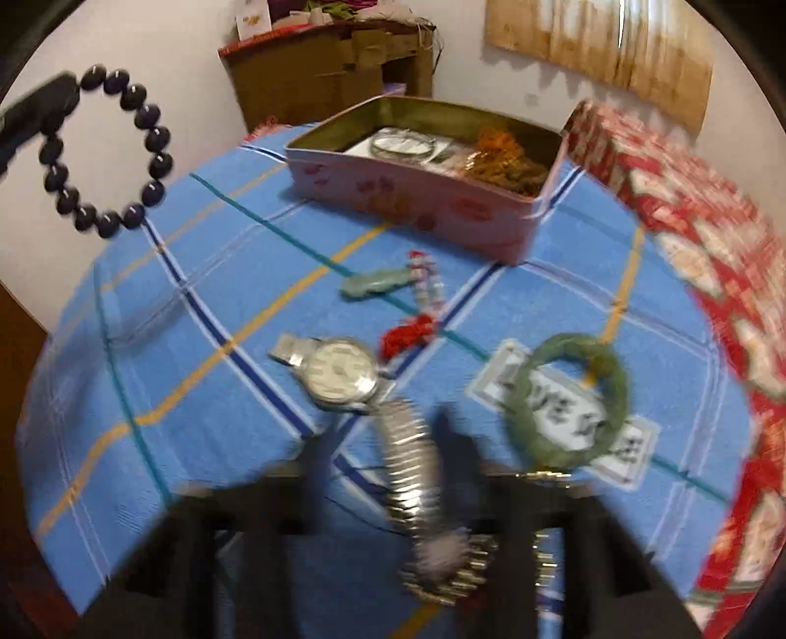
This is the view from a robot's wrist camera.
The silver wristwatch at x=339, y=373: how wide?
3.2 centimeters

What's the depth to the blue checked cloth?
14.8 centimeters

